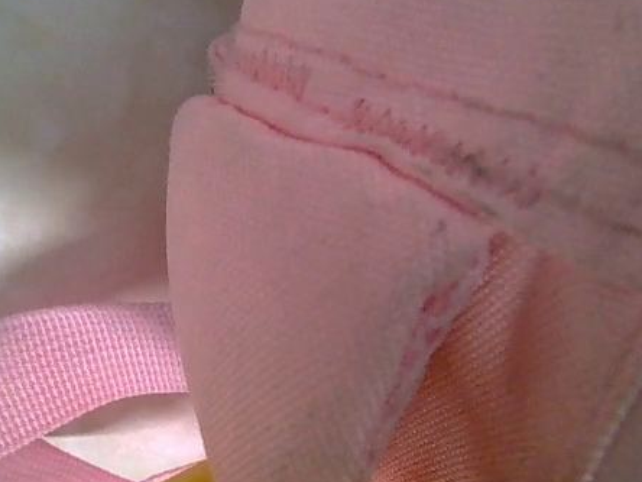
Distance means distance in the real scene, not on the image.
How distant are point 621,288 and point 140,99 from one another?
82 mm

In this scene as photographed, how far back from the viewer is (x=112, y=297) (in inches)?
4.69

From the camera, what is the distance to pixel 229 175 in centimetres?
7.7

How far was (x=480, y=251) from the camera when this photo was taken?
0.063 metres

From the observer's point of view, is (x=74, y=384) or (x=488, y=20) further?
(x=74, y=384)

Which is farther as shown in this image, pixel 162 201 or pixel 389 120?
pixel 162 201

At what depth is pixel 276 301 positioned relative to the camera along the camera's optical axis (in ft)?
0.221

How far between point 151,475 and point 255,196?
0.115 meters

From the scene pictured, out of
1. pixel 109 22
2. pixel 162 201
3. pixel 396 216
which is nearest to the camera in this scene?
pixel 396 216

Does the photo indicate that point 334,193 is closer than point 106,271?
Yes

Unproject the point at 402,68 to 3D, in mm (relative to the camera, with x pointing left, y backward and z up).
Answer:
(-9, -69, 20)

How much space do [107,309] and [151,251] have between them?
0.017 metres

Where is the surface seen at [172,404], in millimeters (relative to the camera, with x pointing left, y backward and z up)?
(39, -144, -43)

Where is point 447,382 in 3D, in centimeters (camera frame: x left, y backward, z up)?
(-1.6, -7.5, -1.9)

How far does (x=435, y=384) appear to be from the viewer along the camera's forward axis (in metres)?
0.076

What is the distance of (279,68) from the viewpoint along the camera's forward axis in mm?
80

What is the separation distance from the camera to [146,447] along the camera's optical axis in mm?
147

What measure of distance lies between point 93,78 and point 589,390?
0.288ft

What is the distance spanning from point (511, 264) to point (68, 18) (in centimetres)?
7.7

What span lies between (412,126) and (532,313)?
25 mm

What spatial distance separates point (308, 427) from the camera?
63 millimetres

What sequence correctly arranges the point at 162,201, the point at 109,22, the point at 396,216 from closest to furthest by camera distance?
the point at 396,216 → the point at 109,22 → the point at 162,201

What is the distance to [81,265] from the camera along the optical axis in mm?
111
